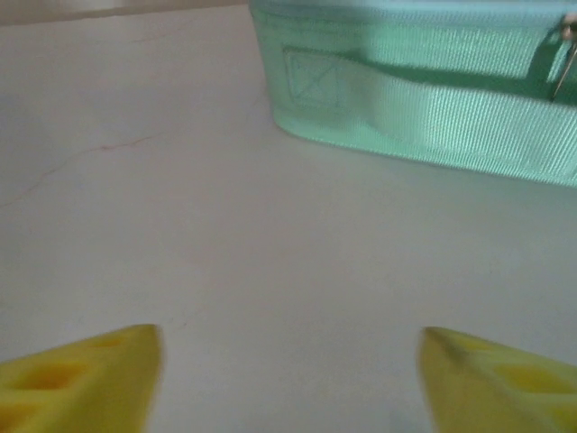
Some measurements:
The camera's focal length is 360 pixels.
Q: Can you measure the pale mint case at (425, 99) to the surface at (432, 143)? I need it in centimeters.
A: 2.7 centimetres
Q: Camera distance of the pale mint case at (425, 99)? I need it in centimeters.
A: 17.0 centimetres
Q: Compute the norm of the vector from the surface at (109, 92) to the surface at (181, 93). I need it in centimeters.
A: 7.4 centimetres
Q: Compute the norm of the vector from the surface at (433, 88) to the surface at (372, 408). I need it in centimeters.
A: 14.0 centimetres
